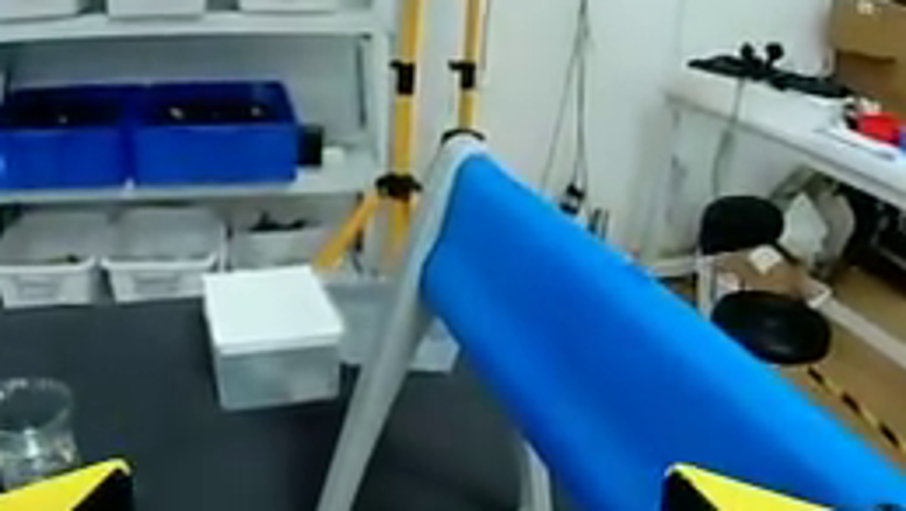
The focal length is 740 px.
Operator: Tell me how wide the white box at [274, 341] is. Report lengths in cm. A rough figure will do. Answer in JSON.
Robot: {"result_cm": 11}
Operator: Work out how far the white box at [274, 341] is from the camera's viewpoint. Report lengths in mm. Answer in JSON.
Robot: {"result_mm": 568}
